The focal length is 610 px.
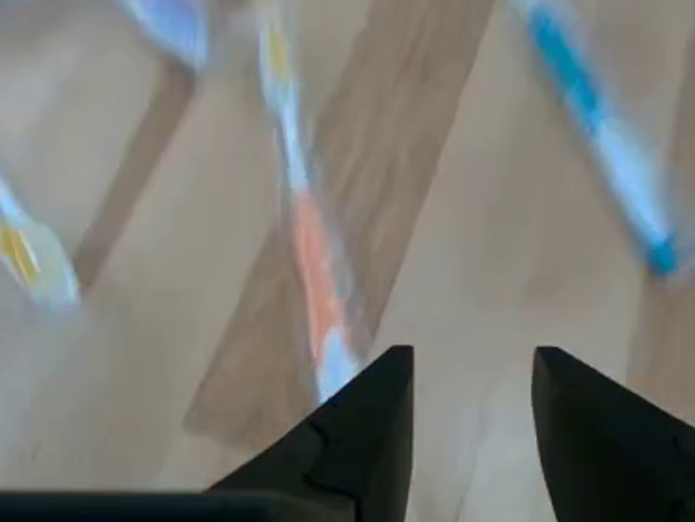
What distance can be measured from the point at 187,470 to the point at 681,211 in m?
0.202

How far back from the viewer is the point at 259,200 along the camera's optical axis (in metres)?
0.214

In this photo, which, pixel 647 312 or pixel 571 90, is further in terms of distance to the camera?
pixel 571 90

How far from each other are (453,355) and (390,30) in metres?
0.131

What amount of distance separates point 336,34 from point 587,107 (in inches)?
4.05

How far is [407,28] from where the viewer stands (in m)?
0.244

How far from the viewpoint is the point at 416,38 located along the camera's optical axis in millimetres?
243

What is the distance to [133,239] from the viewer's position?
0.675 ft

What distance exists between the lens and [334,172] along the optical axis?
0.721 feet

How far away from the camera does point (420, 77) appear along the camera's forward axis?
0.237 meters

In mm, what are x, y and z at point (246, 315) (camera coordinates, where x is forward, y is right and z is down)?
(201, -32, 18)

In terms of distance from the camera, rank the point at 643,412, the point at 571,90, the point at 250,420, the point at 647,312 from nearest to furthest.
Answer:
the point at 643,412 < the point at 250,420 < the point at 647,312 < the point at 571,90

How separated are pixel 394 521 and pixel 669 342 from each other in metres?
0.170

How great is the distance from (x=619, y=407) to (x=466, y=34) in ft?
0.668

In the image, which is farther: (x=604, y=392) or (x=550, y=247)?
(x=550, y=247)

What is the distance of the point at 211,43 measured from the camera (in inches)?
9.15

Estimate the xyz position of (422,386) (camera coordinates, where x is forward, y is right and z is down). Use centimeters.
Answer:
(19.7, 2.5, 4.1)

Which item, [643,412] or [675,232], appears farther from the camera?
[675,232]

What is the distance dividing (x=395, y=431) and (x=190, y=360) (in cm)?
12.9

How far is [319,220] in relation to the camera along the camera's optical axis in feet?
0.699

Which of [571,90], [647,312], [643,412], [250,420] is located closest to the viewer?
[643,412]

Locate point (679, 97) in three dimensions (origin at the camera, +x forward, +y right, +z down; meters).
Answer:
(0.245, 0.142, -0.070)

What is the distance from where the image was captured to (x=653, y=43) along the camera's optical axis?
254 mm
